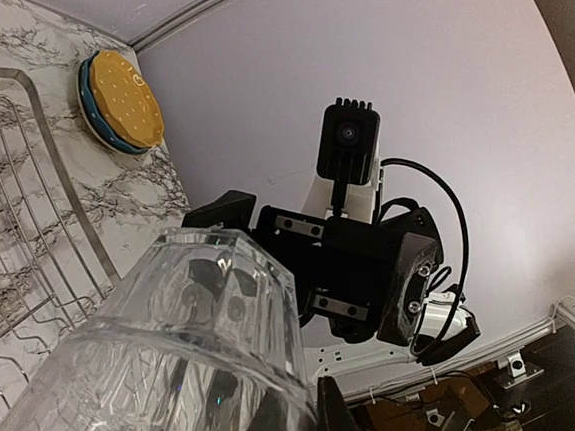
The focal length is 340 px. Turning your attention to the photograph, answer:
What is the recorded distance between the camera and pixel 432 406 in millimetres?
815

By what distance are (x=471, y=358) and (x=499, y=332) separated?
9.4 centimetres

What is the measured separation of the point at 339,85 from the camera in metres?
0.67

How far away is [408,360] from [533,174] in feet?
1.62

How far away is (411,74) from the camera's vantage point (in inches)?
24.96

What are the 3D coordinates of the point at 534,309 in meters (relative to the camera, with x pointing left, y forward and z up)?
(-0.600, 0.648, -0.231)

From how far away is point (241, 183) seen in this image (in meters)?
0.73

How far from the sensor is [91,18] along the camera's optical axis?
1.740 ft

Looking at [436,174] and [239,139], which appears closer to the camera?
[436,174]

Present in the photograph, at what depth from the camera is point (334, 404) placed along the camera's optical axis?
0.244ft

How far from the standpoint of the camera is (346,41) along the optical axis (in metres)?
0.65

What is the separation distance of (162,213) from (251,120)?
0.908 feet

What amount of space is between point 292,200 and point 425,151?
0.30 metres

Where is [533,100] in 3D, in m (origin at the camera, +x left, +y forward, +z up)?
(-0.547, 0.584, 0.258)

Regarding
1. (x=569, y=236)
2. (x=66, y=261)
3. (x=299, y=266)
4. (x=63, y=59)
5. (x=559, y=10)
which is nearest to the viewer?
(x=299, y=266)

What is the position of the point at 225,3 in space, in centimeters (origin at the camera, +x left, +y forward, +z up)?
(14.9, 67.7, 49.6)

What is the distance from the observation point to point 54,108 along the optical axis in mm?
397

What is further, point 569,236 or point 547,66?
point 569,236

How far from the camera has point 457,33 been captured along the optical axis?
59.8 centimetres

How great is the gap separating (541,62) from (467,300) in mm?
584

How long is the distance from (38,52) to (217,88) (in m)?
0.41

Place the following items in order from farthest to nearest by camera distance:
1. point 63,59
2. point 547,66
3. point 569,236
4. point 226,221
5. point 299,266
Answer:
1. point 569,236
2. point 547,66
3. point 63,59
4. point 299,266
5. point 226,221
